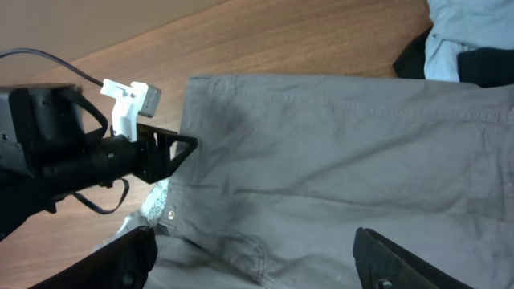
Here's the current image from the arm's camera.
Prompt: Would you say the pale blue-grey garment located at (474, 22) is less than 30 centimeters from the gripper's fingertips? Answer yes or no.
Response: No.

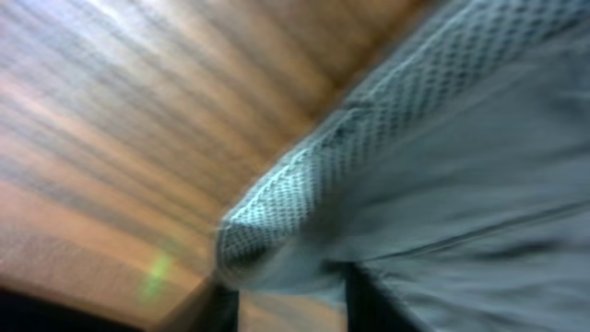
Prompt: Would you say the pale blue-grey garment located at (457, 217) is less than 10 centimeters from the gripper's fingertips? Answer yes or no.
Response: Yes.

